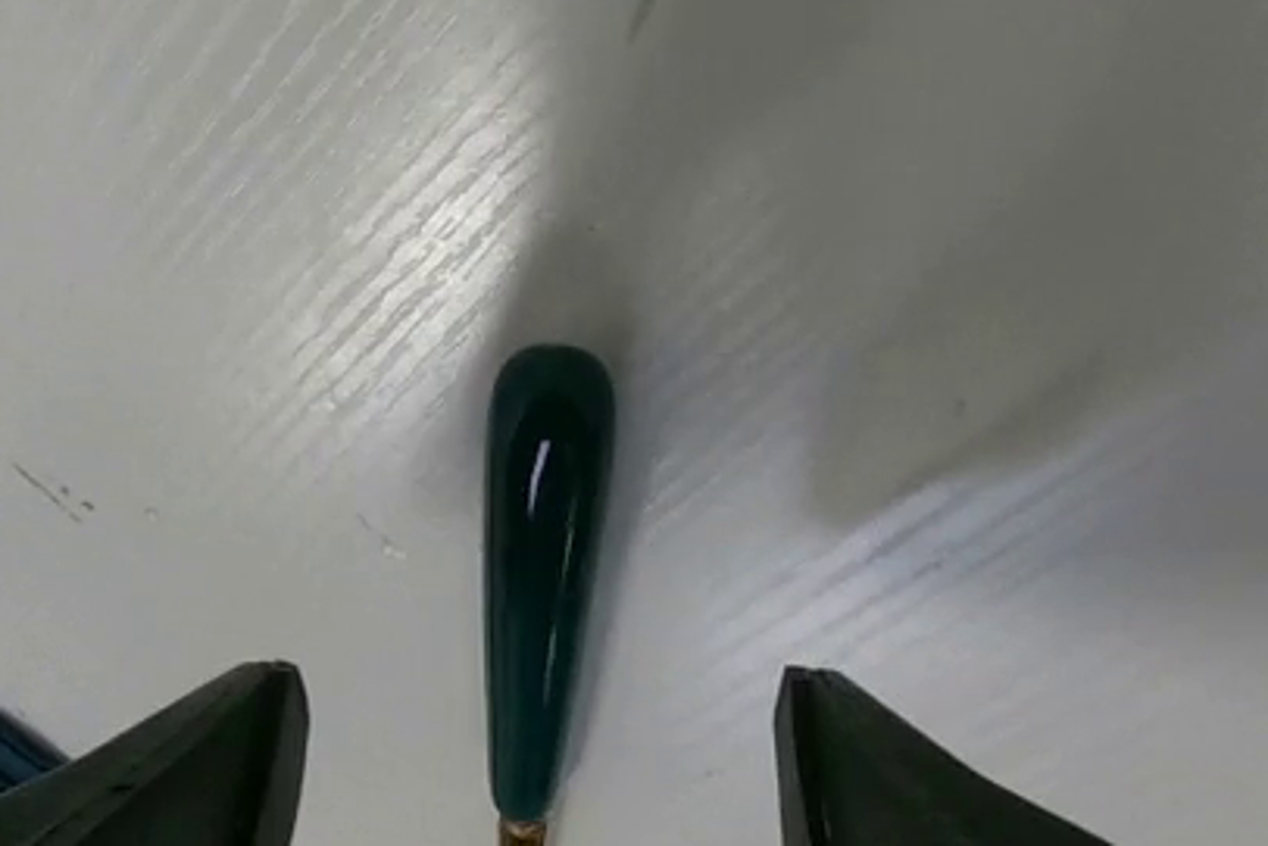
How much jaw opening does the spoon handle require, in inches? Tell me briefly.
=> The estimated width of the spoon handle is 0.5 in.
